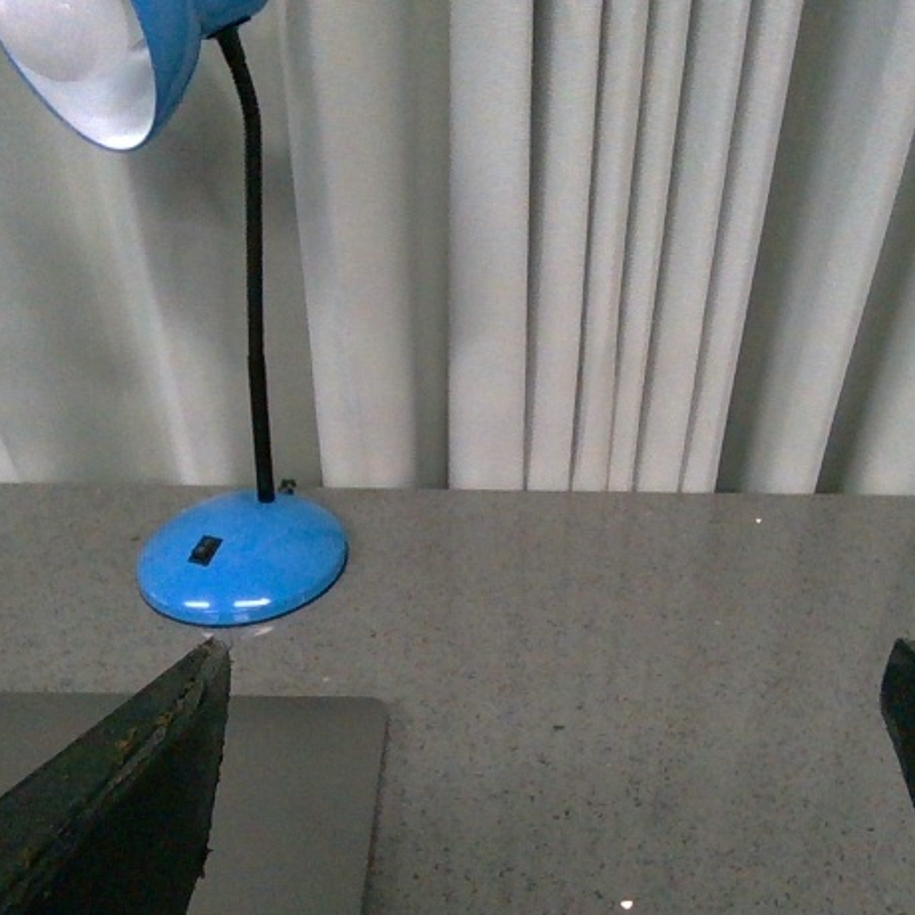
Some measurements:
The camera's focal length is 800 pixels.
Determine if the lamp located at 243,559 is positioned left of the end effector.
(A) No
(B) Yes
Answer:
(B) Yes
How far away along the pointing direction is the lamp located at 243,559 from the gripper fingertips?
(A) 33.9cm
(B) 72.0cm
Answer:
(A) 33.9cm
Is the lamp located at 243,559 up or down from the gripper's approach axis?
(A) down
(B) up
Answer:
(A) down
